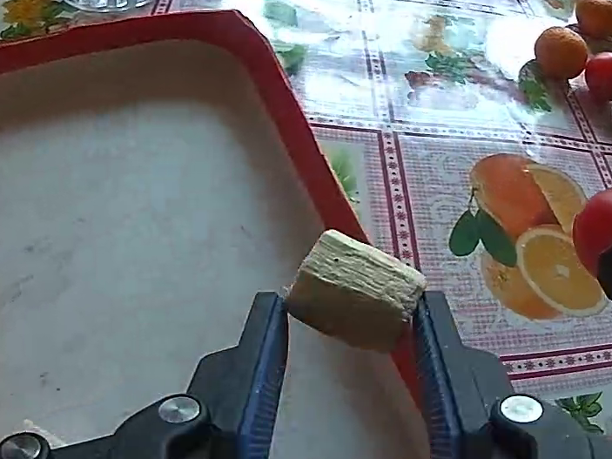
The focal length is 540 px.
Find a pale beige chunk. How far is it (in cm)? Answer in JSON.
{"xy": [356, 302], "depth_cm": 11.4}
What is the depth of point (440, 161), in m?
0.252
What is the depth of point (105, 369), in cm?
15.8
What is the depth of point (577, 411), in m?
0.179
